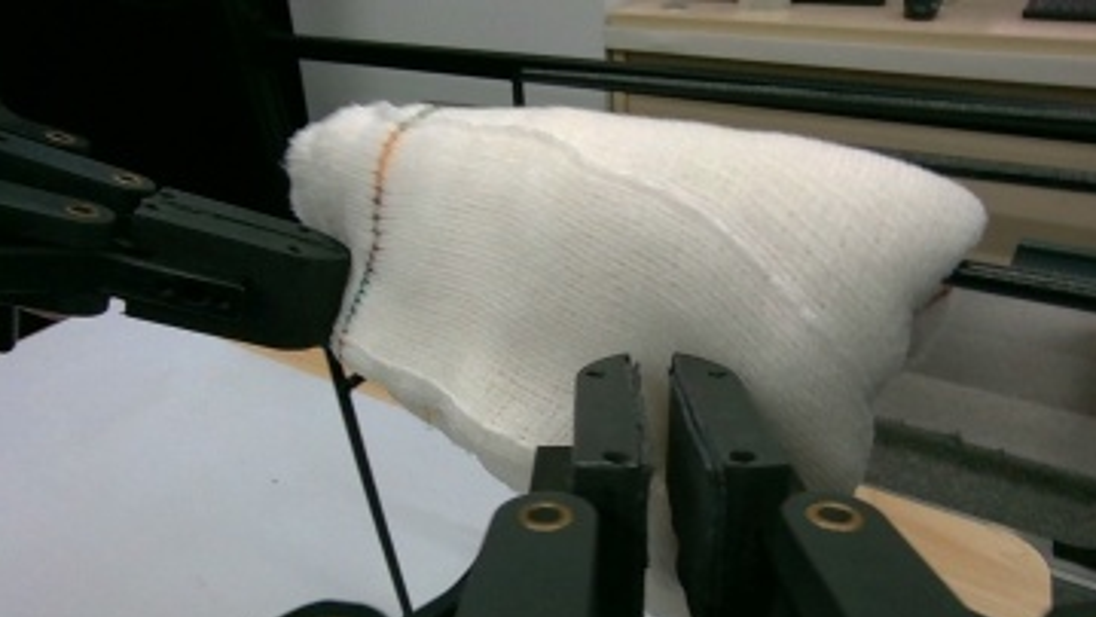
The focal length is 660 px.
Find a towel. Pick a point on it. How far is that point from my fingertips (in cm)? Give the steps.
Where the fingertips would meet: at (645, 417), depth ≈ 11.2 cm
Towel: at (636, 230), depth ≈ 11.8 cm
Forward = object depth - fingertip depth = 11.8 - 11.2 = 0.6 cm
Right of the fingertips ≈ -0.1 cm
Down from the fingertips ≈ -3.3 cm
Total distance = sqrt(forward^2 + right^2 + down^2) = sqrt(0.6^2 + (-0.1)^2 + (-3.3)^2) = 3.4 cm
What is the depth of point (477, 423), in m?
0.14
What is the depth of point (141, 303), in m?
0.13
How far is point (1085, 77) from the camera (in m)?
0.98
